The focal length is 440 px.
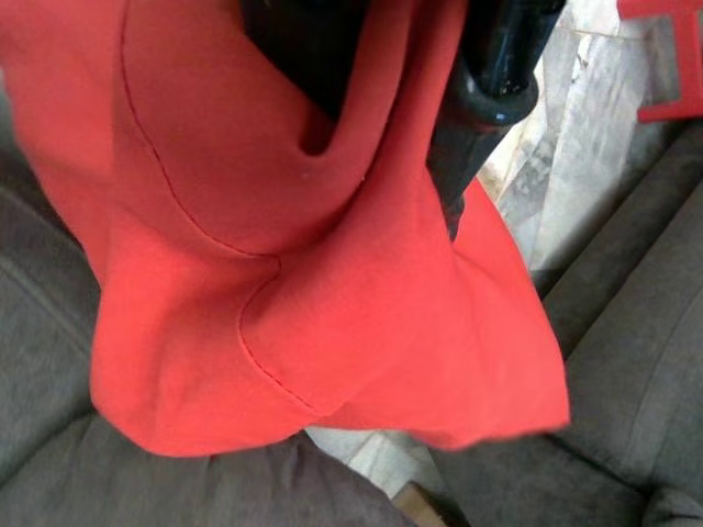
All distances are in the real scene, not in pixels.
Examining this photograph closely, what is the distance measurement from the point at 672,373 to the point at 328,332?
0.830m

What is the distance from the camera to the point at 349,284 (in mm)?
60

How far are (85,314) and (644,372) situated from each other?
0.796 m

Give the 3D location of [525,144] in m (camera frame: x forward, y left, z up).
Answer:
(0.914, -0.362, 0.244)

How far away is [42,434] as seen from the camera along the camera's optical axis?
20.1 centimetres

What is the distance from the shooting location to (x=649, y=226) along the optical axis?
91.6cm

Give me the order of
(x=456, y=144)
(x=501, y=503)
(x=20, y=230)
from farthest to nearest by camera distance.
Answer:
(x=501, y=503), (x=20, y=230), (x=456, y=144)

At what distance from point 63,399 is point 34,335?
3.4 cm

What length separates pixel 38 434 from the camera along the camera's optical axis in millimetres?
201

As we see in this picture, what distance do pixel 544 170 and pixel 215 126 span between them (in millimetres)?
1024

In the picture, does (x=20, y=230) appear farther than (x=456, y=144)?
Yes

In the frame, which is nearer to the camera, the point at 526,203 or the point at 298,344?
the point at 298,344

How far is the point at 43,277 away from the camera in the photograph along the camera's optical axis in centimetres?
21.6

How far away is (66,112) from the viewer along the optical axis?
7.6 cm

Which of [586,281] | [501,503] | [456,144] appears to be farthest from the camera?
[586,281]

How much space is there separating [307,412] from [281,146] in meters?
0.046

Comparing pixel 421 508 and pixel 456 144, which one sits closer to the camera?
pixel 456 144

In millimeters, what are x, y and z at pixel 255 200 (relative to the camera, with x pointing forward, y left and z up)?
(62, 14, 8)

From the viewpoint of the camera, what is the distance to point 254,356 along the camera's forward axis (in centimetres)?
6.9

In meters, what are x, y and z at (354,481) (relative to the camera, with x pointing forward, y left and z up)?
(0.215, 0.000, -0.111)

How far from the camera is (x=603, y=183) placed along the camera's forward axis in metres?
1.091

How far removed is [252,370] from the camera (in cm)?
7.1

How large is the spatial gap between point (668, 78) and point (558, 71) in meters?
0.431
